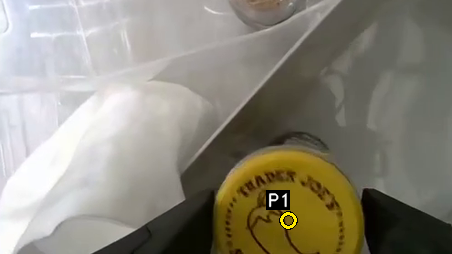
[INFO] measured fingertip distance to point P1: 0.9 inches
